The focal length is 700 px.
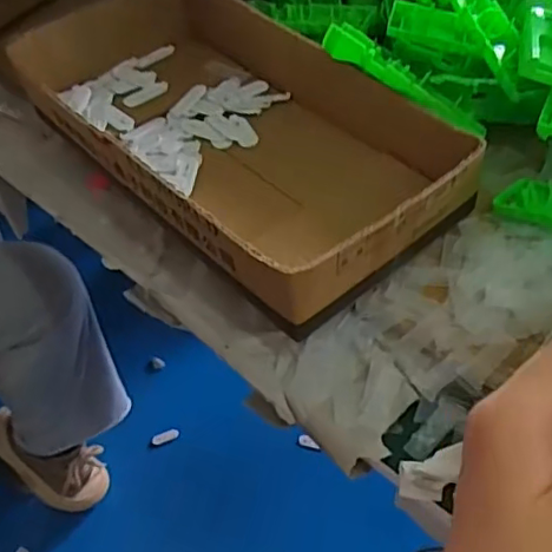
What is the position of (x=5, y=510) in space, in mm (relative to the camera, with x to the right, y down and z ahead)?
(-478, 414, 1231)

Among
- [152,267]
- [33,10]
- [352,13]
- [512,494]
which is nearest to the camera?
[512,494]

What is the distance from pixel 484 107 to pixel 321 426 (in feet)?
1.138

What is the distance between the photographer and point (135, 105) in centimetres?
72.8

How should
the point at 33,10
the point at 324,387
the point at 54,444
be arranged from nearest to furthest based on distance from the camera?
the point at 324,387 → the point at 33,10 → the point at 54,444

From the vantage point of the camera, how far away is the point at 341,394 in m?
0.515

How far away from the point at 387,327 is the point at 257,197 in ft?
0.516

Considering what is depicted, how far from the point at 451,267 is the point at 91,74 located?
0.450m

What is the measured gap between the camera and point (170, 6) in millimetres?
775

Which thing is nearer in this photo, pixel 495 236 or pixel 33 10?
pixel 495 236

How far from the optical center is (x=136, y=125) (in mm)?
702

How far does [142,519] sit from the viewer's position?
120.2cm

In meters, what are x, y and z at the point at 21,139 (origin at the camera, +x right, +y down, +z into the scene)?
(-0.269, -0.144, 0.752)

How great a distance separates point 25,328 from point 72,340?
0.350 ft

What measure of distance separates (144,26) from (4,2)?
7.19 inches

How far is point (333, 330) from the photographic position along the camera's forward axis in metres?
0.546

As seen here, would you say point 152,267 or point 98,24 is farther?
point 98,24

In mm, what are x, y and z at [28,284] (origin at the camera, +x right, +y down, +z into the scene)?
(-304, 11, 867)

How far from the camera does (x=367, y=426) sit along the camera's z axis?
494mm

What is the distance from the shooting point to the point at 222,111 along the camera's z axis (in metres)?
0.710

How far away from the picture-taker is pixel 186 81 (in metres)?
0.750

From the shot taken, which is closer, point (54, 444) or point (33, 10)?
point (33, 10)

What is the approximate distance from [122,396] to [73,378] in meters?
0.158
